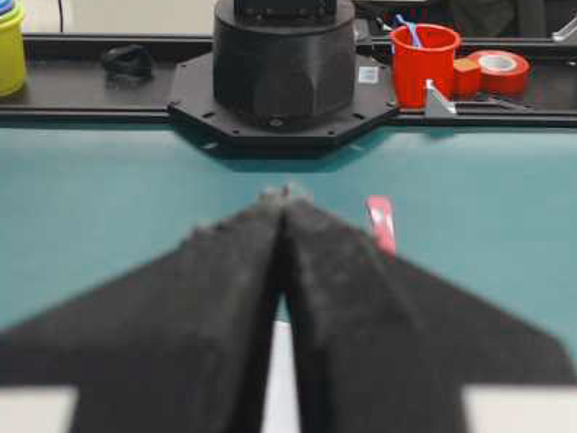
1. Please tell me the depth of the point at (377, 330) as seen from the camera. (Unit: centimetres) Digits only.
7.0
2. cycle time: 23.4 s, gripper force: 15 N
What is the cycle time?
The cycle time is 23.4 s.
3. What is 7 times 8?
7 times 8 is 56.
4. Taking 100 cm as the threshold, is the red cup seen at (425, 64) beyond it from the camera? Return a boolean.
False
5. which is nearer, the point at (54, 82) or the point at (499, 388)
point at (499, 388)
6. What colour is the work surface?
Teal green
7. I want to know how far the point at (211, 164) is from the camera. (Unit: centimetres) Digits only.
74.7
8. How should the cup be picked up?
Keep it upright, so its contents don't spill
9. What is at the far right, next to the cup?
It is a roll of red tape.
